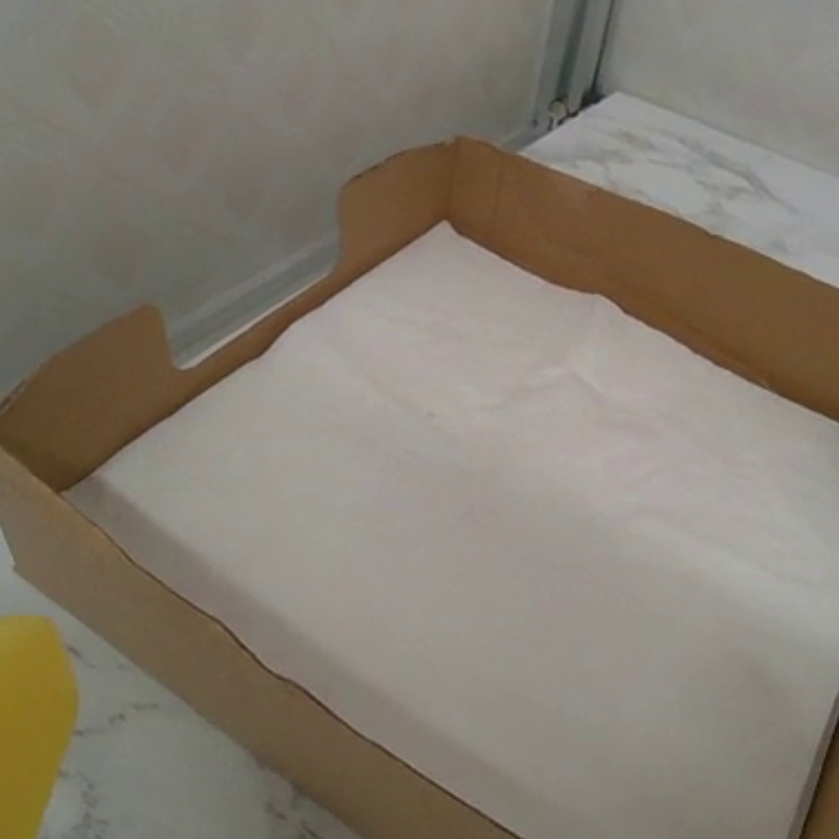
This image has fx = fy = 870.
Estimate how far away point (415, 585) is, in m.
0.228
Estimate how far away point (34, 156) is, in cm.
27.7
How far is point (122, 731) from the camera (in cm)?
20.5
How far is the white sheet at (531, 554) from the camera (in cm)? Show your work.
Real size: about 19.6 cm
Edges: (212, 390), (830, 708)
Size in the image = sqrt((830 - 212)^2 + (708 - 390)^2) = 695 px
Distance = focal length * real size / size in the image = 870 * 19.6 / 695 = 24.5 cm
